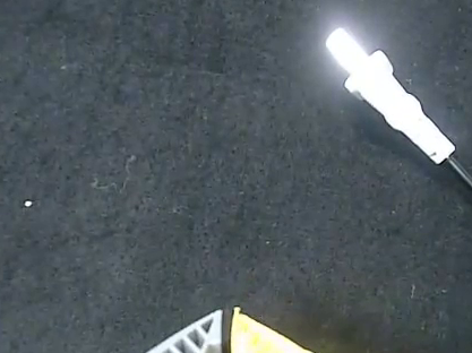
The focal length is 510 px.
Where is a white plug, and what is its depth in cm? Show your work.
Location: (372, 82)
Opposite edges: (329, 35), (450, 155)
Apparent size = √((450 - 329)² + (155 - 35)²) = 170 px
Physical size ≈ 5.3 cm
Depth = focal length × physical size / apparent size = 510 × 5.3 / 170 = 15.9 cm
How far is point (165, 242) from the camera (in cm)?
16.3
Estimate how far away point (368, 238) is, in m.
0.161
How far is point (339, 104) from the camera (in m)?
0.174
